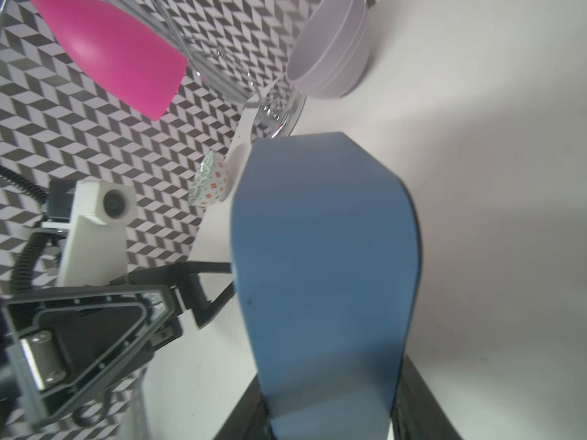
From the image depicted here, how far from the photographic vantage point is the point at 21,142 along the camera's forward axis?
1.560 ft

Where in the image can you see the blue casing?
[327,266]

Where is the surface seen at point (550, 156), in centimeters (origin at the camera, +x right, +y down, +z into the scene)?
(14.6, -3.4, 13.0)

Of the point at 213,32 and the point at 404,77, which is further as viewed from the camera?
the point at 213,32

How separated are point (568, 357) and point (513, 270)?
40 mm

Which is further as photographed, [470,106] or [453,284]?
[470,106]

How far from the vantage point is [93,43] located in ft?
0.80

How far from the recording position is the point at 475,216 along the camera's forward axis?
0.488ft

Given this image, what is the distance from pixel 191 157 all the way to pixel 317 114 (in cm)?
42.5

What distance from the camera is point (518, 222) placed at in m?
0.13

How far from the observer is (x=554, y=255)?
115 mm

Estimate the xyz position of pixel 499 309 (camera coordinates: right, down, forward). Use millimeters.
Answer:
(111, 45, 124)

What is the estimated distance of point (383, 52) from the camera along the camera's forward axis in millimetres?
279

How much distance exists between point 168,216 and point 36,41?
358 mm

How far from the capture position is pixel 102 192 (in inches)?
8.02

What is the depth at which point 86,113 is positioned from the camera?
521 mm

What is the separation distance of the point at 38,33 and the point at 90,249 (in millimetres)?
529
